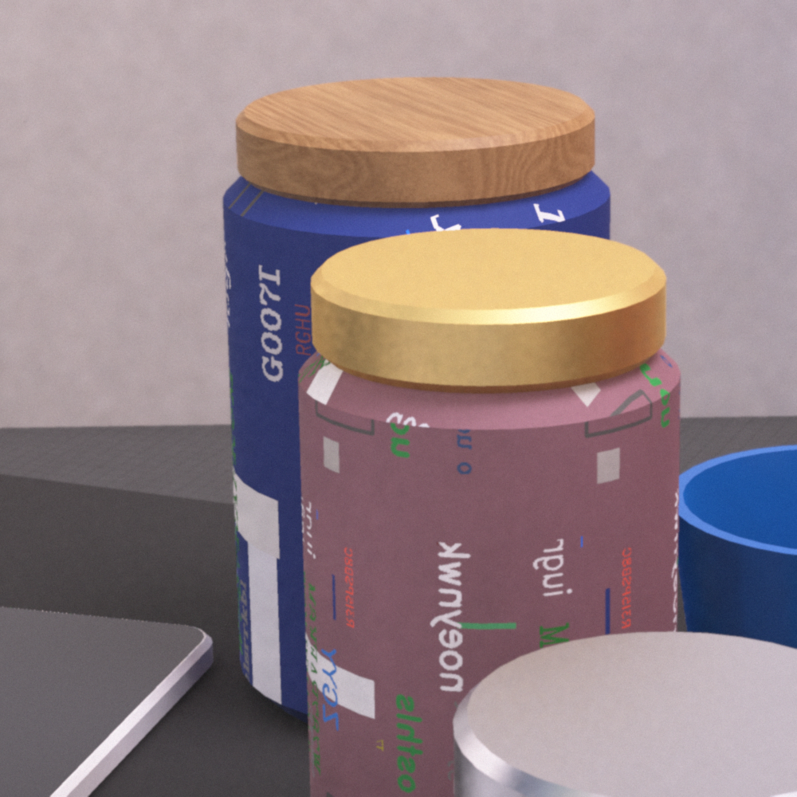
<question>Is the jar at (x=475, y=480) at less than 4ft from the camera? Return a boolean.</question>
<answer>true</answer>
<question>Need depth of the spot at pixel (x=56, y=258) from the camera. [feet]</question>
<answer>The camera is 11.9ft from the spot at pixel (x=56, y=258).</answer>
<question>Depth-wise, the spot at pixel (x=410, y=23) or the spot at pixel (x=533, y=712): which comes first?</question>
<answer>The spot at pixel (x=533, y=712), by the look of it.</answer>
